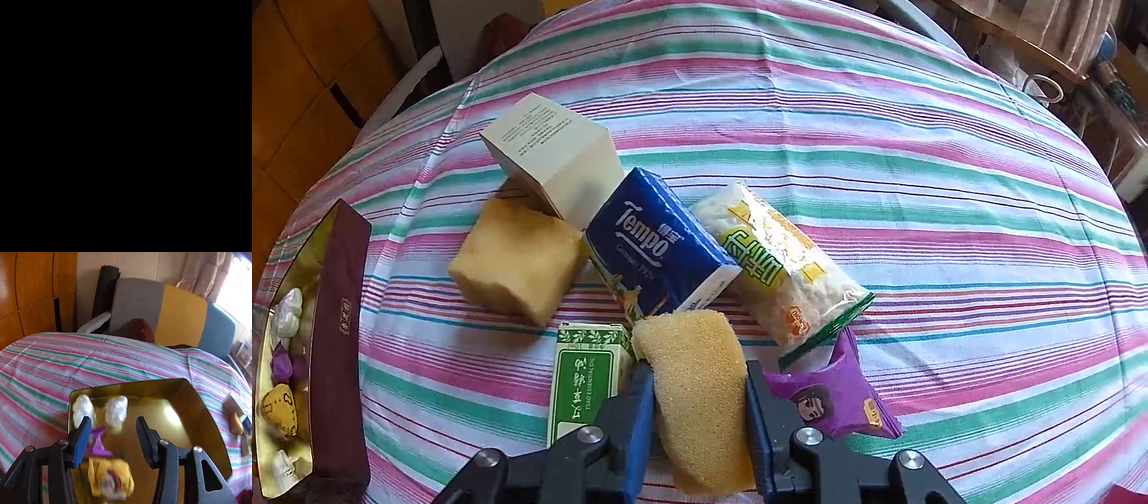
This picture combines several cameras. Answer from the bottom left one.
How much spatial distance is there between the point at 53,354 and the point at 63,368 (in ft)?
0.32

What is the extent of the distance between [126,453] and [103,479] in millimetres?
76

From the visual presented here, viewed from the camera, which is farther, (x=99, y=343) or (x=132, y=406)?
(x=99, y=343)

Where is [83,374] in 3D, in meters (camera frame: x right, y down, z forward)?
(-0.110, -0.008, 0.295)

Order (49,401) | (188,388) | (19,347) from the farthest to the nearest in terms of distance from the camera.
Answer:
1. (19,347)
2. (188,388)
3. (49,401)

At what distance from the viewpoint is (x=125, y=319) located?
82.5cm

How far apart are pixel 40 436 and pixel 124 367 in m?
0.27

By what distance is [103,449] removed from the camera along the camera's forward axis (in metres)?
0.16

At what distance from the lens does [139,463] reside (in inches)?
6.52

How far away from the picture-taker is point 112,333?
2.929 feet

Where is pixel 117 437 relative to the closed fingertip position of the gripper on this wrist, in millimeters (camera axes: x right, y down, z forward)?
(-1, 63, 69)

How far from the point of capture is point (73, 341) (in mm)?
417

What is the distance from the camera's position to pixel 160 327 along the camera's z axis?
807 mm

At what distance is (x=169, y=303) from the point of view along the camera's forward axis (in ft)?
2.31

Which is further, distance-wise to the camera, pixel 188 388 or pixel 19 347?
pixel 19 347

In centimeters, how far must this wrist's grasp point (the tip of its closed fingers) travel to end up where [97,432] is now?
6.6

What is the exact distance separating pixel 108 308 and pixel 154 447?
993 mm

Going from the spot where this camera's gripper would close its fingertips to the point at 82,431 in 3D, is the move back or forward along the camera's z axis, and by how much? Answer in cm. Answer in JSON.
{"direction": "back", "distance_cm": 4.3}

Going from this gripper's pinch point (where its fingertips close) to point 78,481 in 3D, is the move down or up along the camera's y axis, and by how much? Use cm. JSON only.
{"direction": "down", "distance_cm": 11.3}

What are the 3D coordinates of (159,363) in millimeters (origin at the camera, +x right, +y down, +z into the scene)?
(108, -48, 380)

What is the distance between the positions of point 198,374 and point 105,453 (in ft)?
1.31

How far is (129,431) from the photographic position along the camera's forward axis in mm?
209

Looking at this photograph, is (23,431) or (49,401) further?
(49,401)

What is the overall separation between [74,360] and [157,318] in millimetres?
702

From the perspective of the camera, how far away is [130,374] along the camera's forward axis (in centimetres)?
32.3

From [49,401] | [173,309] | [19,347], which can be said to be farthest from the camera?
[173,309]

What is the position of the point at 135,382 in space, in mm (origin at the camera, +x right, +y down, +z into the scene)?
(20, 9, 244)
